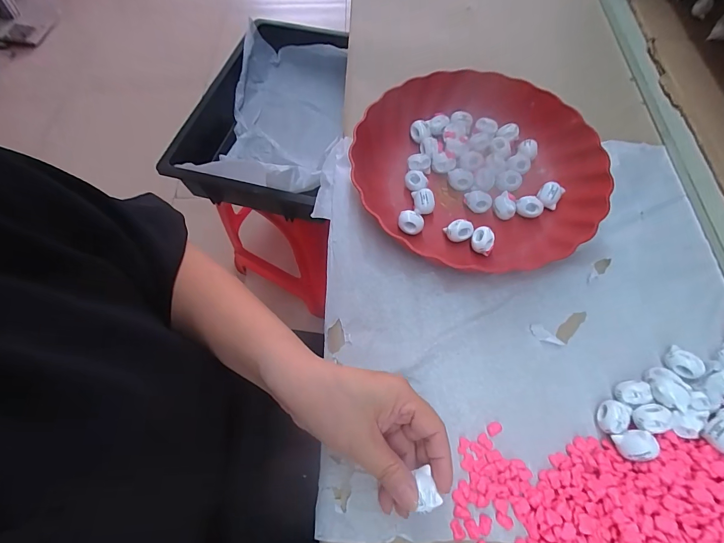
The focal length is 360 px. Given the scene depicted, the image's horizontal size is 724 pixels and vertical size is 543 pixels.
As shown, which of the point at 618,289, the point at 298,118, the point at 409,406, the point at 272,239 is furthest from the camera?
the point at 272,239

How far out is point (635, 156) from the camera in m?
0.39

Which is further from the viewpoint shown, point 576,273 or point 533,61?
point 533,61

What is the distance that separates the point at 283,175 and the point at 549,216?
405 mm

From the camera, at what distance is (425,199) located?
1.177ft

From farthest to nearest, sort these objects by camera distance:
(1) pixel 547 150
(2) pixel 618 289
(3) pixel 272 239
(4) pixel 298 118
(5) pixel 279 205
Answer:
(3) pixel 272 239 → (4) pixel 298 118 → (5) pixel 279 205 → (1) pixel 547 150 → (2) pixel 618 289

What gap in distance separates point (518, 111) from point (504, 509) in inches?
15.15

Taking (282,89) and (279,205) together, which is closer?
(279,205)

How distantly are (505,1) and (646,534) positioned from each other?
0.85 metres

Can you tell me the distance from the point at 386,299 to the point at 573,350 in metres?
0.17

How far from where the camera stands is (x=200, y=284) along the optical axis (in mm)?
290

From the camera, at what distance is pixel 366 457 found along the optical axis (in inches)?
9.20

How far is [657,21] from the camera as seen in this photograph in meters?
0.48

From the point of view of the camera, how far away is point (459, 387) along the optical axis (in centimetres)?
30.2

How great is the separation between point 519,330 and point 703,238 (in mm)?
226

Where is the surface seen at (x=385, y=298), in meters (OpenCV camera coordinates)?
(0.021, 0.024, 0.324)

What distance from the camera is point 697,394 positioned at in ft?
0.93

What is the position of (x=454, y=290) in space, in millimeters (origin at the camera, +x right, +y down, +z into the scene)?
(85, 17, 328)

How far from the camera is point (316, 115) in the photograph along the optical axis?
0.81 meters

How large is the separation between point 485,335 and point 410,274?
8.5 cm

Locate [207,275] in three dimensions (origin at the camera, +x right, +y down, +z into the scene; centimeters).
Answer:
(-13.0, 0.3, 30.2)

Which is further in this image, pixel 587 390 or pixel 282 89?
pixel 282 89

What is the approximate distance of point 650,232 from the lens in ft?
1.19
